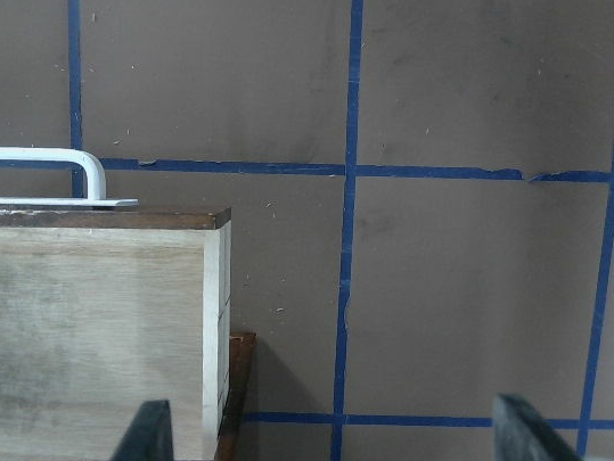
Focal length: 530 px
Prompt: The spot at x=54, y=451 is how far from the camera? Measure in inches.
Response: approximately 15 in

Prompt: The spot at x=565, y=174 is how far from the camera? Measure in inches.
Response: approximately 19 in

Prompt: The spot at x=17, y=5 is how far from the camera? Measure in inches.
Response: approximately 17 in

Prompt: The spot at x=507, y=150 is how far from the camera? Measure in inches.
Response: approximately 19 in

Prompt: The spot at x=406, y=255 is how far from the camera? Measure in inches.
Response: approximately 19 in

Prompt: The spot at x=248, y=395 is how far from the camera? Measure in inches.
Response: approximately 20 in

